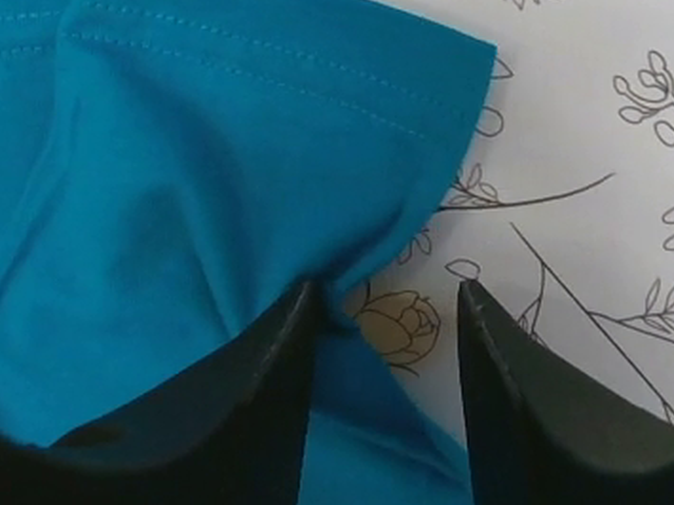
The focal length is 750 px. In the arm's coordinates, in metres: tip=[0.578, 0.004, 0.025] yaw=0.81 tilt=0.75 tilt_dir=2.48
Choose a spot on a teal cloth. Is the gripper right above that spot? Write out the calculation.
Teal cloth: at (69, 154)
Where the gripper would land: (388, 288)
Offset right in the picture ≈ -0.067 m
Offset up in the picture ≈ 0.027 m
Picture right, in the arm's axes = (cos(yaw), sin(yaw)) = (cos(0.81), sin(0.81)) = (0.689, 0.724)
Picture up, in the arm's axes = (-sin(yaw), cos(yaw)) = (-0.724, 0.689)
Move = offset right * picture right + offset up * picture up = -0.067 * (0.689, 0.724) + 0.027 * (-0.724, 0.689) = (-0.066, -0.030) m
Target = tip + move = (0.578, 0.004) + (-0.066, -0.030) = (0.512, -0.026) m
Length of the move = sqrt((-0.066)^2 + (-0.030)^2) = 0.072 m
Lined up (within 0.02 m)? 0.072 >= 0.02, so no
